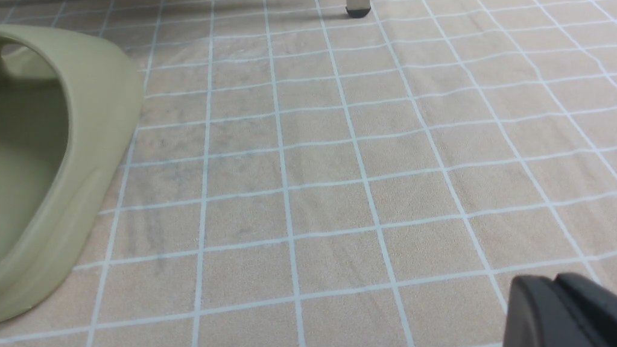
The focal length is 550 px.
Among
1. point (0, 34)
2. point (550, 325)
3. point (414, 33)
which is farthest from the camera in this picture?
point (414, 33)

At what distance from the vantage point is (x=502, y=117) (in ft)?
1.176

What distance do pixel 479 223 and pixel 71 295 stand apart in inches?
8.39

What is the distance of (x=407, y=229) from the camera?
0.959ft

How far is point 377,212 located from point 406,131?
7.8 cm

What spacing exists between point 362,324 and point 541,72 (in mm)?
250

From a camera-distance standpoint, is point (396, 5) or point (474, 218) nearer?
point (474, 218)

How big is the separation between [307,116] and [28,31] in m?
0.175

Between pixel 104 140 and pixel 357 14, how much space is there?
0.253 m

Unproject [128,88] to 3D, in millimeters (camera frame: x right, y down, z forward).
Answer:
(-121, -57, 377)

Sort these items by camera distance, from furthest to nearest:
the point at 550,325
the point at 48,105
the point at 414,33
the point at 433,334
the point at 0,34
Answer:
the point at 414,33
the point at 48,105
the point at 0,34
the point at 433,334
the point at 550,325

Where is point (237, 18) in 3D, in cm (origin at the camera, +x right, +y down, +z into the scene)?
(-6.3, -13.9, 49.8)

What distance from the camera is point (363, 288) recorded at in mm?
265

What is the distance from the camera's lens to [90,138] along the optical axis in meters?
0.318

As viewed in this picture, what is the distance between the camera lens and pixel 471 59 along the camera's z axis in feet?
1.368

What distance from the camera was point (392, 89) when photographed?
0.395 metres

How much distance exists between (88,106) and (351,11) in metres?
0.249

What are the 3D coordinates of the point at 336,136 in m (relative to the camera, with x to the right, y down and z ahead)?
(0.019, -0.024, 0.358)

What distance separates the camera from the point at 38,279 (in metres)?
0.267

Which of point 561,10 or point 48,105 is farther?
point 561,10

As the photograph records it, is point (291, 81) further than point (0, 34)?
Yes

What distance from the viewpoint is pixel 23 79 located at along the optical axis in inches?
16.13

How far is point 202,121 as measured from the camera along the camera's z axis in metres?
0.383
